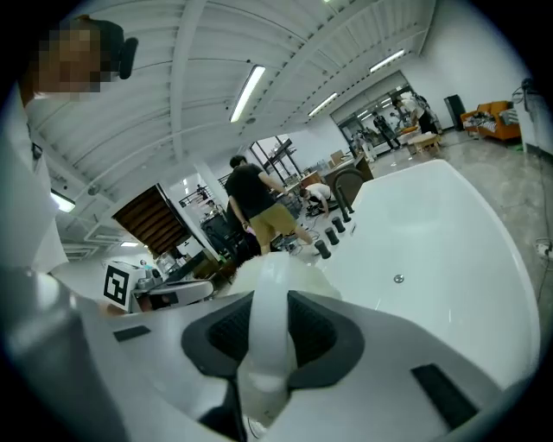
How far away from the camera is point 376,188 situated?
92.2 centimetres

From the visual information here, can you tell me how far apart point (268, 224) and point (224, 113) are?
2447mm

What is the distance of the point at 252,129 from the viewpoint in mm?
3206

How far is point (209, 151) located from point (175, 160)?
826mm

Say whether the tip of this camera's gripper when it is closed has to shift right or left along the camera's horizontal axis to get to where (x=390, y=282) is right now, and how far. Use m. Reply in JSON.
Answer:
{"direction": "right", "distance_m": 0.733}

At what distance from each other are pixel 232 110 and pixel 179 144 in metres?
1.240

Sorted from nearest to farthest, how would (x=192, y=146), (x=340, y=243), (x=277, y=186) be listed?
(x=340, y=243) < (x=277, y=186) < (x=192, y=146)

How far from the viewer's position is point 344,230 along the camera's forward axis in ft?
2.181

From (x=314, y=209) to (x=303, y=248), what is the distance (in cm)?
120.8

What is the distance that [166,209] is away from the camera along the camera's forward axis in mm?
2846

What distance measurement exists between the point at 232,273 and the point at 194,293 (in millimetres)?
2827

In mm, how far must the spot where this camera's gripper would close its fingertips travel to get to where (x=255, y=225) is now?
1508

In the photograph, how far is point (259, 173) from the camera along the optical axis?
4.677ft

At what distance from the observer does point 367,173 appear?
1760 millimetres

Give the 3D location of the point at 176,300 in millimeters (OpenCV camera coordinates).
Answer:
(-156, 117, 158)

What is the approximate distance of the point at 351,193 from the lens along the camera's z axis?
1.598 meters

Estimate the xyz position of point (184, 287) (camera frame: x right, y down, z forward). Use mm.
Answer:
(-145, 97, 169)

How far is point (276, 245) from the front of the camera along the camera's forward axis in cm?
241.0

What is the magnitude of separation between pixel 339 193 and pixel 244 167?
44.66 inches

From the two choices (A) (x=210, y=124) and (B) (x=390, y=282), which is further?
(A) (x=210, y=124)

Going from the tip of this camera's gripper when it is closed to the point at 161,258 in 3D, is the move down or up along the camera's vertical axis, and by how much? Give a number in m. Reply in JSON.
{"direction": "down", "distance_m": 0.750}

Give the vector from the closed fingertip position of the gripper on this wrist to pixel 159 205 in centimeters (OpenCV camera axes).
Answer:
(-292.4, -58.5, 248.9)

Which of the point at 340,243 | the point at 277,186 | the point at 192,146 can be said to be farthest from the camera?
the point at 192,146

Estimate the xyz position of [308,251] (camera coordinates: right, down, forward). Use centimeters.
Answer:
(43.8, 36.0, 180.0)

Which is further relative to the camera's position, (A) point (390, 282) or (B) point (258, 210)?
(B) point (258, 210)
